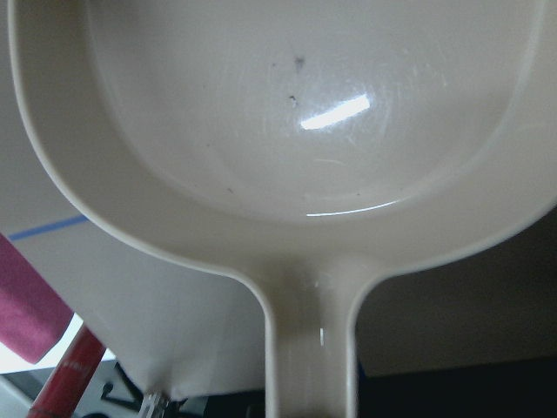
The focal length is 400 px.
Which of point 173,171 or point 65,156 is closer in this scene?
point 65,156

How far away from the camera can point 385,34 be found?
17.6 centimetres

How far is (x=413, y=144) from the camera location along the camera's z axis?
180 millimetres

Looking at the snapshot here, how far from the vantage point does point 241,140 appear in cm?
18.6

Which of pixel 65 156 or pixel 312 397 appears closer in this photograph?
pixel 312 397

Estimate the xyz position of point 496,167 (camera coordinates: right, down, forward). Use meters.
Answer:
(0.090, -0.018, 0.167)

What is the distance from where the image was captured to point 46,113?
0.16 m

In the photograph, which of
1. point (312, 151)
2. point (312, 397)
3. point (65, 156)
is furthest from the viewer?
point (312, 151)

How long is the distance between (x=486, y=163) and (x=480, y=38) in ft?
0.18

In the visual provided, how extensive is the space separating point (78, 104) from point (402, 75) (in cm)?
14.0

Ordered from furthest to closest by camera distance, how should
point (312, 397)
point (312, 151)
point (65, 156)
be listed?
point (312, 151), point (65, 156), point (312, 397)

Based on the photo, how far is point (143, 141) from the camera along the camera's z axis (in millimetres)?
185

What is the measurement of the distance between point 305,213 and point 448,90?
0.08 metres

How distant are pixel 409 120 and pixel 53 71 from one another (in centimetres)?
15.2

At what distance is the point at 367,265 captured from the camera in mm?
148

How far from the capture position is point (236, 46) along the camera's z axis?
0.18 m

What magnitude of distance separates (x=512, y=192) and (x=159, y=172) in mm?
147

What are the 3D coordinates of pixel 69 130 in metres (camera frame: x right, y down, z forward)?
(-0.085, -0.033, 0.164)

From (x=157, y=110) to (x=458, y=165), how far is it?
13.7cm

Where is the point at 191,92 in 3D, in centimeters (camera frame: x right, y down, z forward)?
(-4.0, -5.5, 18.6)

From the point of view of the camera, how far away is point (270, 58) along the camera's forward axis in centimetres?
18.0

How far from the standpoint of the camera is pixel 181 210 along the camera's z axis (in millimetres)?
174

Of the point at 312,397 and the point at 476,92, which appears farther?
the point at 476,92
